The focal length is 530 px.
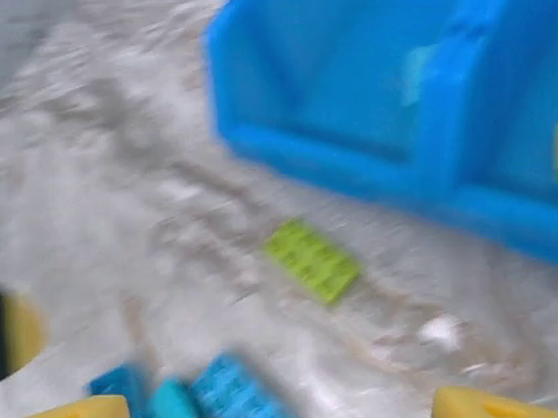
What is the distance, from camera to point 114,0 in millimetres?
585

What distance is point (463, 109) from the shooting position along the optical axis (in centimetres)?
24.8

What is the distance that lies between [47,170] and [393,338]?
0.353 m

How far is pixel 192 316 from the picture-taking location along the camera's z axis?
35.9 centimetres

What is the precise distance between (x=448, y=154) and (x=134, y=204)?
0.862ft

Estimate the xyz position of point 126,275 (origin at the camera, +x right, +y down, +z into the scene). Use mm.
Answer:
(-115, 50, 395)

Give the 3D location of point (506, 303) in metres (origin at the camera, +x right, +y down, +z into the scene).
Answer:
(0.128, 0.053, 0.294)

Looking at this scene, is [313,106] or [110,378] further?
[313,106]

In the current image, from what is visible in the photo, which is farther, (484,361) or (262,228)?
(262,228)

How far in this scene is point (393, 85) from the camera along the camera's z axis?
389 mm

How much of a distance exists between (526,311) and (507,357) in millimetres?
28

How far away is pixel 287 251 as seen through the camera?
34.7 cm

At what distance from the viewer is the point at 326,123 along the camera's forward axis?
394 mm

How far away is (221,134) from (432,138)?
147 millimetres

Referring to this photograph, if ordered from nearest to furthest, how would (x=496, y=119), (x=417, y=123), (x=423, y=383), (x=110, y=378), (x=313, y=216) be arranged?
(x=417, y=123)
(x=423, y=383)
(x=496, y=119)
(x=110, y=378)
(x=313, y=216)

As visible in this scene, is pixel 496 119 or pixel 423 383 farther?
pixel 496 119

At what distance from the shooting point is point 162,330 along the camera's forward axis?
36.2cm

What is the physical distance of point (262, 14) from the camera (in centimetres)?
34.4

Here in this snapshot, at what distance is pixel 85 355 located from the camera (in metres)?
0.373

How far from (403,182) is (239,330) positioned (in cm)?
14.4

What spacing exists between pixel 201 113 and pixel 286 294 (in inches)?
7.45

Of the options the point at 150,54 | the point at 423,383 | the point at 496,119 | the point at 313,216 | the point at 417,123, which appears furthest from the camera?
the point at 150,54

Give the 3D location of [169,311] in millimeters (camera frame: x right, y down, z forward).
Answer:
(-77, 72, 367)
